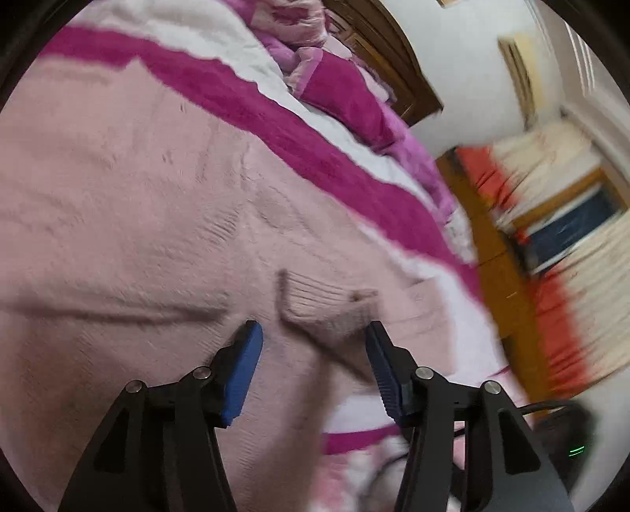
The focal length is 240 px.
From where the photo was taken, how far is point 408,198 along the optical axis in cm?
42.6

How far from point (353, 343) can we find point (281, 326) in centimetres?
4.1

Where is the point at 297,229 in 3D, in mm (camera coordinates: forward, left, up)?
(167, 12, 25)

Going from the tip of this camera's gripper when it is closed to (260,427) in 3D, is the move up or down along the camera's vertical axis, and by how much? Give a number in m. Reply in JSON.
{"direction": "down", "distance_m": 0.037}

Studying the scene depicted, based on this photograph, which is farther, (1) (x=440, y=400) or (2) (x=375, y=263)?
(2) (x=375, y=263)

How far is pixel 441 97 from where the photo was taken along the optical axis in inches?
55.65

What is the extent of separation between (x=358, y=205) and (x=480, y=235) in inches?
65.52

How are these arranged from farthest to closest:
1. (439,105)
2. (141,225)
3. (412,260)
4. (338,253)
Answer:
(439,105), (412,260), (338,253), (141,225)

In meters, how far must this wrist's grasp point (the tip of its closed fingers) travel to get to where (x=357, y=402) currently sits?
0.068

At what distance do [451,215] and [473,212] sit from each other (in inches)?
49.20

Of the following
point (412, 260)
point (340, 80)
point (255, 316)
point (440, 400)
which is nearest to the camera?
point (440, 400)

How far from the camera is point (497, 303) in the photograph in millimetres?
1237

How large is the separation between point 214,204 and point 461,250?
773mm

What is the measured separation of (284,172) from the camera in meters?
0.179

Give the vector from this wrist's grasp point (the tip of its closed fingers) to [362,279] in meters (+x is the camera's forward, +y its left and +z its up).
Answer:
(0.071, -0.040, 0.023)

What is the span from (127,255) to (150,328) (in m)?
0.033

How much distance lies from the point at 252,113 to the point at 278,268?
0.576 feet

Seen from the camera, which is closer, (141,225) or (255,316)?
(141,225)

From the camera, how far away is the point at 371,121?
0.433 meters

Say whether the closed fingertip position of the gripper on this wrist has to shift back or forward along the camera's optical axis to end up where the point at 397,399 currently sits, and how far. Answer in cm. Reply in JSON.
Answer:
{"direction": "back", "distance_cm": 6.5}

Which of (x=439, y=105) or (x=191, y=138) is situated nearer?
(x=191, y=138)

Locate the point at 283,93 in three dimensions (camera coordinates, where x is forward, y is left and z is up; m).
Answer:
(0.317, 0.051, 0.276)

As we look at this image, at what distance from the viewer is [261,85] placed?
275 millimetres

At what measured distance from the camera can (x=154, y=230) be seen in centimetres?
9.4

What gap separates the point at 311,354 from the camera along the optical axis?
0.417 feet

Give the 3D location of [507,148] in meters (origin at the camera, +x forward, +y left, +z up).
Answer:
(1.526, -1.797, 1.091)

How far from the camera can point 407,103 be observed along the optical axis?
55.90 inches
